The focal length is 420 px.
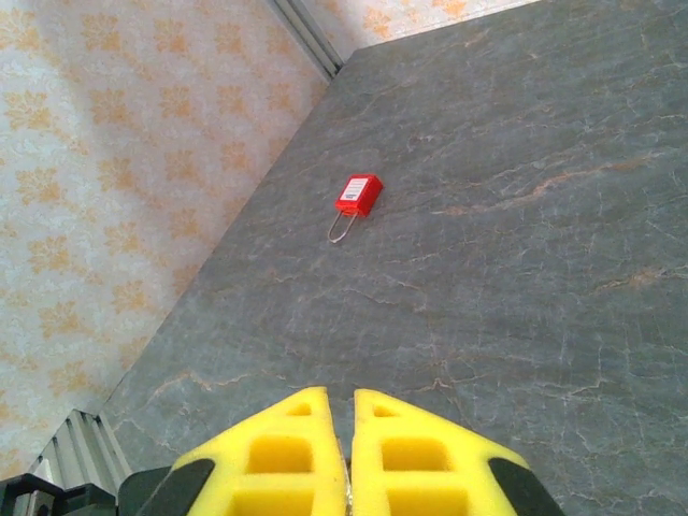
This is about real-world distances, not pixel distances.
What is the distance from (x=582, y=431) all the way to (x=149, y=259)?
621mm

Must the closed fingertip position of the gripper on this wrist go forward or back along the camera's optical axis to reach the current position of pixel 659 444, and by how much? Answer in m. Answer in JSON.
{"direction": "forward", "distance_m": 0.124}

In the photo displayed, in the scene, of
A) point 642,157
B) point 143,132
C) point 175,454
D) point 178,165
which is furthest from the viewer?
point 178,165

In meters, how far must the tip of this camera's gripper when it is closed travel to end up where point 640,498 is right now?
0.208

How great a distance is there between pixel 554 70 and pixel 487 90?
0.226 ft

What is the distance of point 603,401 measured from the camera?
242 millimetres

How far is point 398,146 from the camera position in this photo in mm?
504

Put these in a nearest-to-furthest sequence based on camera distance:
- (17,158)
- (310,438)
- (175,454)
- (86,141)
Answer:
(310,438) < (175,454) < (17,158) < (86,141)

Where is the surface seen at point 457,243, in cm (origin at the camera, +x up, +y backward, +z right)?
(1.0, -37.0, 9.6)

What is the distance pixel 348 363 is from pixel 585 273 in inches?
7.85

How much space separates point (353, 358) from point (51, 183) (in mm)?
483

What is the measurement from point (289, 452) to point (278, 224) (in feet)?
1.675

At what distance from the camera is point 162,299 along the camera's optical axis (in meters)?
0.683

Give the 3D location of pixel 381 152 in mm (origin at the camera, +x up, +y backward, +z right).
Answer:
(126, -518, 40)

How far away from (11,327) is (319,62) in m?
0.646

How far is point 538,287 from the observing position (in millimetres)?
304

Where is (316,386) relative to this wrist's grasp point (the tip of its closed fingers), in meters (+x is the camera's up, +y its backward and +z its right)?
(-0.083, -0.282, -0.029)

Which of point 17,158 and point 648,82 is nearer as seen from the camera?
point 648,82

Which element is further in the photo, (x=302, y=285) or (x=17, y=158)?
(x=17, y=158)

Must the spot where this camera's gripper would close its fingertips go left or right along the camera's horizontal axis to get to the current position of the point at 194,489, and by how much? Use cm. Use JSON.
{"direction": "left", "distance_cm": 2.1}

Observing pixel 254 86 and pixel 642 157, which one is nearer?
pixel 642 157

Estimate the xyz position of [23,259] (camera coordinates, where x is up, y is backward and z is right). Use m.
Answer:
(-0.007, -0.554, -0.433)

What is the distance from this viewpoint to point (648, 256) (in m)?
0.271

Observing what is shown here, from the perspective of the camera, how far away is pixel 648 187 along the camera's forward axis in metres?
0.295

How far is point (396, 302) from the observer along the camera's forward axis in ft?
1.226

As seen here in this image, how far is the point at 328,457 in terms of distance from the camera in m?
0.065

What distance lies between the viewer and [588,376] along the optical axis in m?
0.253
